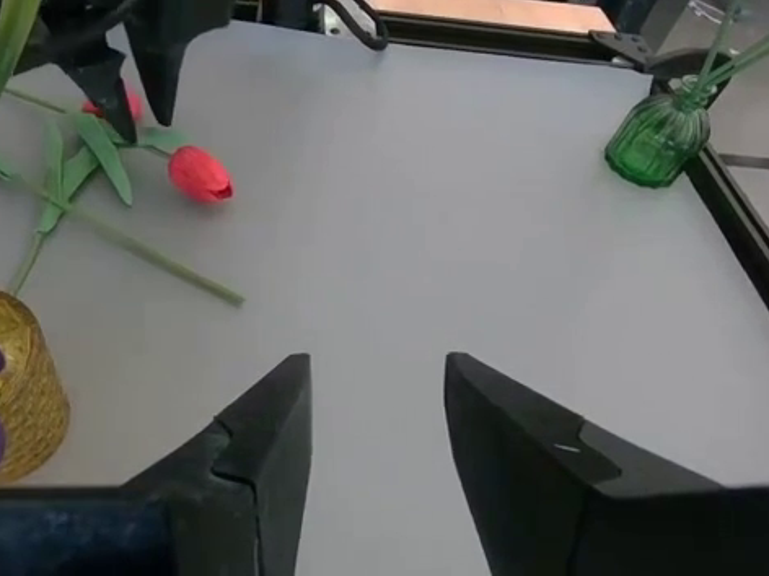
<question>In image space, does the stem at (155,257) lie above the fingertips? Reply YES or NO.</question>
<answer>YES</answer>
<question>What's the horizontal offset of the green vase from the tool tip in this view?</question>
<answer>right: 259mm</answer>
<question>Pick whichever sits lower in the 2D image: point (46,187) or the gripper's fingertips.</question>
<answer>the gripper's fingertips</answer>
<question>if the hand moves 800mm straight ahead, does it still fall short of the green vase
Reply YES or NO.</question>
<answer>NO</answer>
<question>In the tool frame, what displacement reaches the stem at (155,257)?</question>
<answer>left: 124mm / down: 46mm / forward: 229mm</answer>
